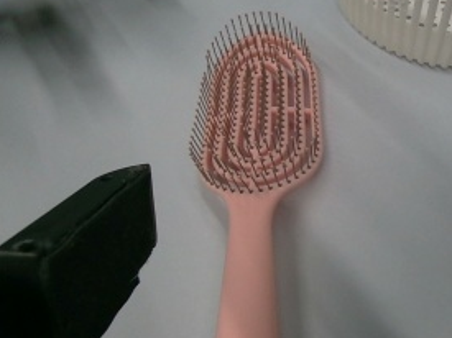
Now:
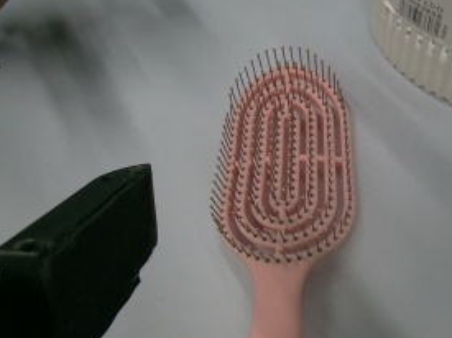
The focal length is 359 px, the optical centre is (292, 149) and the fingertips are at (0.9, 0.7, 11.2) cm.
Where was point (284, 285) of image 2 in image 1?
[257, 211]
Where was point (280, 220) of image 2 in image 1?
[253, 160]
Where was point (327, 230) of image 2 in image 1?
[296, 167]
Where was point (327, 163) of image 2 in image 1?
[296, 113]
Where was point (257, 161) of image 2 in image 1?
[233, 115]
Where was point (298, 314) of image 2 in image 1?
[268, 234]
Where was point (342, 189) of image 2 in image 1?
[310, 134]
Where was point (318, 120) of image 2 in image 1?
[288, 77]
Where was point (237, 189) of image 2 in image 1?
[215, 139]
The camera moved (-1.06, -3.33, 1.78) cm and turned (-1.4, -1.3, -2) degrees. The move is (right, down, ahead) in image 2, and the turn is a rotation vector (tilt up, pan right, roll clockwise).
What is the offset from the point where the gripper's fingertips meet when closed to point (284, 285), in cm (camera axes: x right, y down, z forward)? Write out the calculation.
In image 1: (257, 211)
Lens distortion: small
With the camera's turn undone = (257, 211) rotated by (1.4, 1.3, 2) degrees = (263, 201)
Shift in y = 201 - 285 = -84 px
Pixels from centre = 201 - 149 = 52 px
Depth = (focal length * move down - pixels from centre * move ahead) / shift = (359 * (-3.33) - 52 * 1.78) / (-84) = (-1195.47 - 92.56) / (-84) = -1288.03 / (-84) = 15.3 cm
Right of the camera = (x - centre x) * depth / focal length = (284 - 292) * 15.3 / 359 = -0.3 cm
Down from the camera = (y - centre y) * depth / focal length = (285 - 149) * 15.3 / 359 = 5.8 cm
Offset = (right, down, depth) - fingertips = (-0.3, 5.8, 15.3) - (0.9, 0.7, 11.2) = (-1.2, 5.1, 4.1) cm
Would the fingertips close on that exact spot? no
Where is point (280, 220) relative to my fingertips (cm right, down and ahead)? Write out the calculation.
In image 1: (253, 160)
Lens distortion: small
With the camera's turn undone = (253, 160) rotated by (1.4, 1.3, 2) degrees = (261, 150)
Shift in y = 150 - 220 = -70 px
Pixels from centre = 150 - 149 = 1 px
Depth = (focal length * move down - pixels from centre * move ahead) / shift = (359 * (-3.33) - 1 * 1.78) / (-70) = (-1195.47 - 1.78) / (-70) = -1197.25 / (-70) = 17.1 cm
Right of the camera = (x - centre x) * depth / focal length = (280 - 292) * 17.1 / 359 = -0.6 cm
Down from the camera = (y - centre y) * depth / focal length = (220 - 149) * 17.1 / 359 = 3.4 cm
Offset = (right, down, depth) - fingertips = (-0.6, 3.4, 17.1) - (0.9, 0.7, 11.2) = (-1.5, 2.7, 5.9) cm
Would the fingertips close on that exact spot? no
